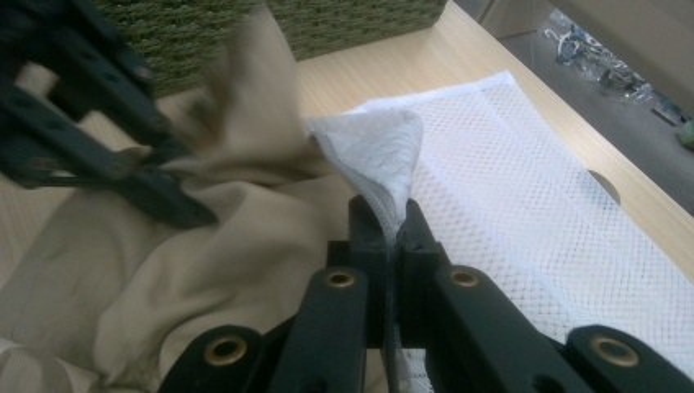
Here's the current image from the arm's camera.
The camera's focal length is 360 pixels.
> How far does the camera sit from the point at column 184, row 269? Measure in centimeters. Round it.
Approximately 16 cm
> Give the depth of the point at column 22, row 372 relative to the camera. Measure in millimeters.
Approximately 150 mm
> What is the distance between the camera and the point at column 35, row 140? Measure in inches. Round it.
Approximately 5 in
